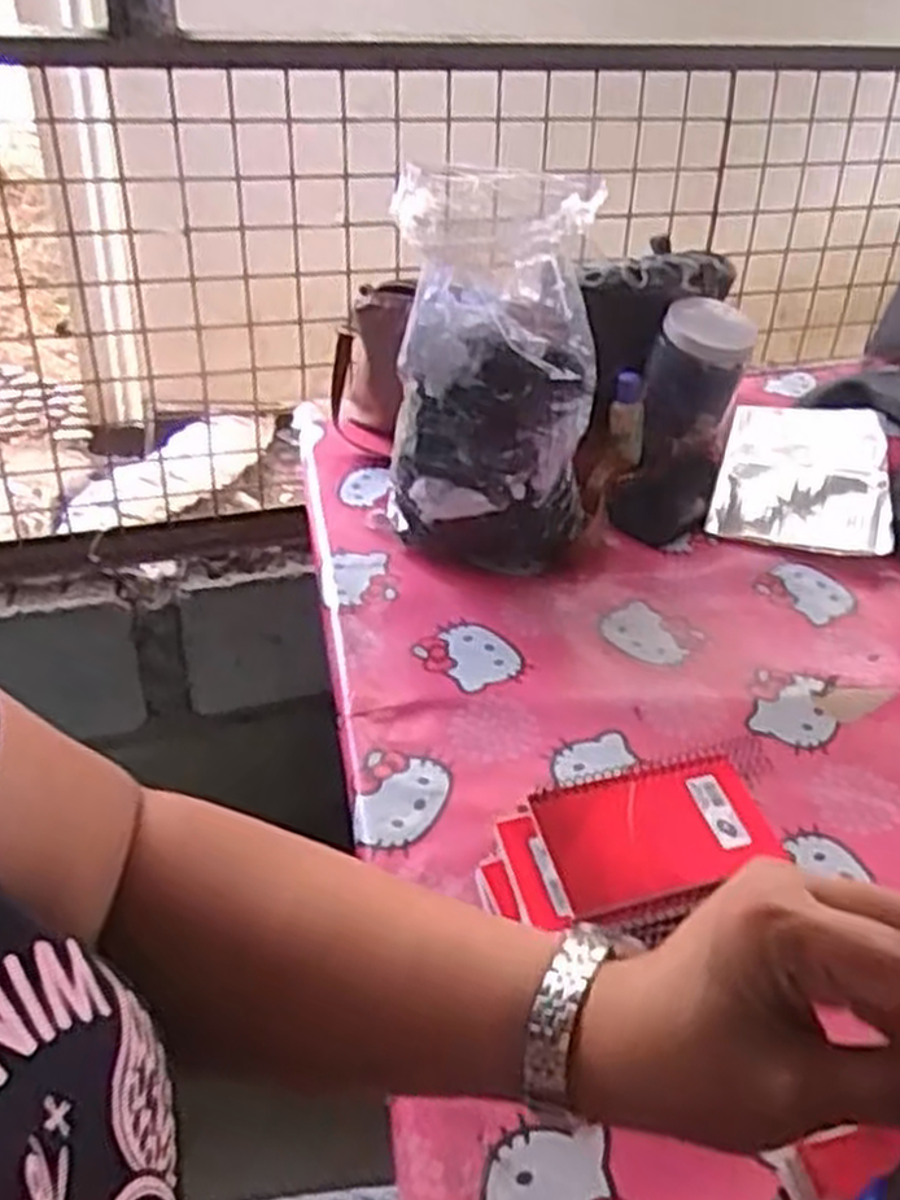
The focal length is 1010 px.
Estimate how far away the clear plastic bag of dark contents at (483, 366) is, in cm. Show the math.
Edges: (498, 169), (475, 568)
True span ≈ 35.2 cm
Apparent span = √((498 − 475)² + (568 − 169)²) = 400 px
Depth = focal length × true span / apparent span = 1010 × 35.2 / 400 = 88.9 cm
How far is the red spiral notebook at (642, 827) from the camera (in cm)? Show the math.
Edges: (551, 861), (758, 806)
True span ≈ 12.5 cm
Apparent span = √((758 − 551)² + (861 − 806)²) = 214 px
Depth = focal length × true span / apparent span = 1010 × 12.5 / 214 = 59.0 cm
